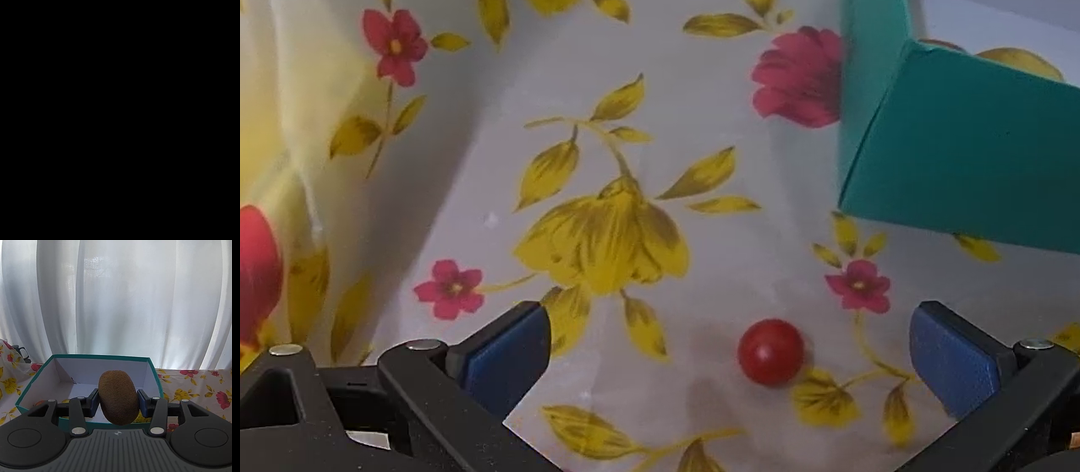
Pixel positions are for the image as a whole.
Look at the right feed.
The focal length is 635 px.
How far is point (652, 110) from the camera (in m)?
0.33
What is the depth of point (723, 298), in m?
0.26
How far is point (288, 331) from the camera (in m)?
0.19
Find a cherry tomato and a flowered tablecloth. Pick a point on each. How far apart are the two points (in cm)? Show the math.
Cherry tomato: pixel (770, 353), depth ≈ 23.2 cm
Flowered tablecloth: pixel (590, 107), depth ≈ 32.3 cm
Offset across the image ≈ 13.3 cm
Depth offset = 32.3 - 23.2 = 9.1 cm
Total distance = √(offset across the image² + depth offset²) = √(13.3² + 9.1²) = 16.1 cm
